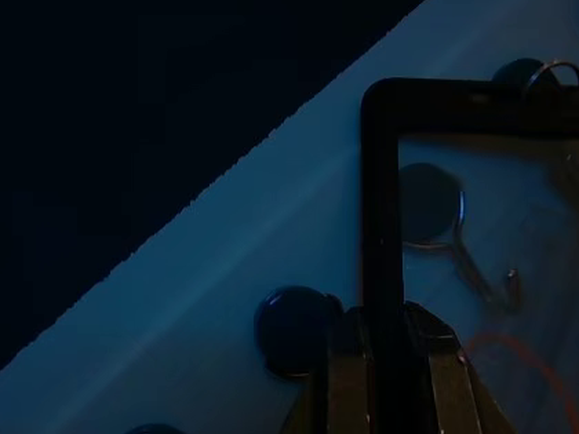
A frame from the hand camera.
1. Give an estimate of the distance between the point at (219, 62) and the point at (481, 258).
(A) 4.2 cm
(B) 7.8 cm
(B) 7.8 cm
2. Can you estimate how far the point at (461, 40) is from the point at (528, 350)?
(A) 4.9 cm
(B) 13.7 cm
(C) 8.2 cm
(C) 8.2 cm
3. From this vantage point, how far off is the point at (219, 62)?
(A) 6.6 cm
(B) 28.9 cm
(C) 13.8 cm
(D) 3.1 cm
(C) 13.8 cm
4. Of the point at (528, 350) and the point at (461, 40), which sits deeper in the scene?
(A) the point at (528, 350)
(B) the point at (461, 40)
(B) the point at (461, 40)
5. Find the distance between the point at (481, 258) and the camera.
(A) 21.3 cm
(B) 12.7 cm
(C) 35.9 cm
(D) 60.3 cm
(B) 12.7 cm
6. Report the point-to-point distance between the point at (491, 225) and the point at (19, 134).
(A) 11.1 cm
(B) 6.0 cm
(A) 11.1 cm
7. What's the camera's distance to the point at (491, 225)?
(A) 6.3 cm
(B) 12.9 cm
(B) 12.9 cm
8. camera to the point at (319, 86) distance pls
(A) 19.5 cm
(B) 13.6 cm
(B) 13.6 cm
